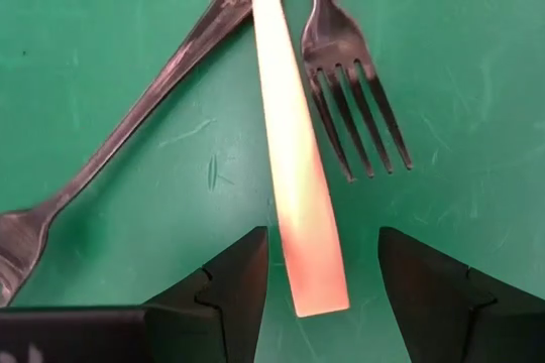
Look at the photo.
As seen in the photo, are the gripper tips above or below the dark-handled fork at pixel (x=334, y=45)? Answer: Below.
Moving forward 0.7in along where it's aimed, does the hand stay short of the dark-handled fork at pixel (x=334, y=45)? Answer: Yes.
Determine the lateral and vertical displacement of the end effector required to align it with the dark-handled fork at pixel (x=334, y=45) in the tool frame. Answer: Right by 0.2in; up by 2.5in.
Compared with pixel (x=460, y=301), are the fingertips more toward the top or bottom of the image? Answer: Top.
